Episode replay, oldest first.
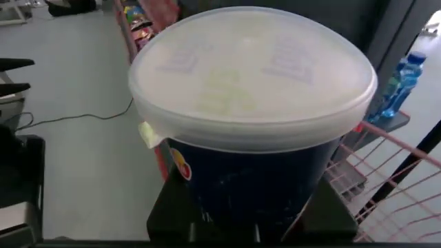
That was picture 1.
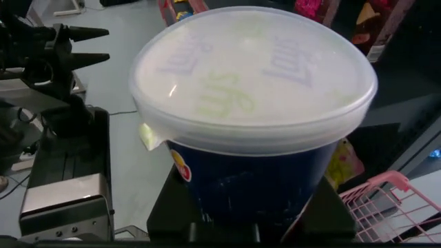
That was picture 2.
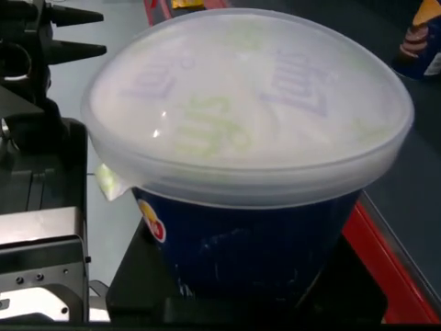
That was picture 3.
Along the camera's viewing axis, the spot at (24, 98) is 40.3 centimetres out.
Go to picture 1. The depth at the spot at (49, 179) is 110.3 centimetres.
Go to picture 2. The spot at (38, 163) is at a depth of 45.9 centimetres.
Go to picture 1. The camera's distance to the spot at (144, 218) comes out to 93.9 centimetres.
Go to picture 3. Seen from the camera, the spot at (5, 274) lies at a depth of 38.3 centimetres.
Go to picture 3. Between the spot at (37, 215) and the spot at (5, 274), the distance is 8.4 centimetres.
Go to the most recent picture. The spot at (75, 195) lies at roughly 45.1 centimetres from the camera.
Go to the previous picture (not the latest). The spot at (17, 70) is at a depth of 38.8 centimetres.
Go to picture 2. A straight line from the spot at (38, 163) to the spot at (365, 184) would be 68.5 centimetres long.
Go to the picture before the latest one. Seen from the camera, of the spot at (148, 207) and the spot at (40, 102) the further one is the spot at (148, 207).
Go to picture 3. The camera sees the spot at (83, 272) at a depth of 40.7 centimetres.
